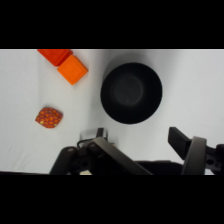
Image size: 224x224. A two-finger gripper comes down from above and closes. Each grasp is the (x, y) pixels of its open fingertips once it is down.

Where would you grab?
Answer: [[38, 107], [60, 126]]

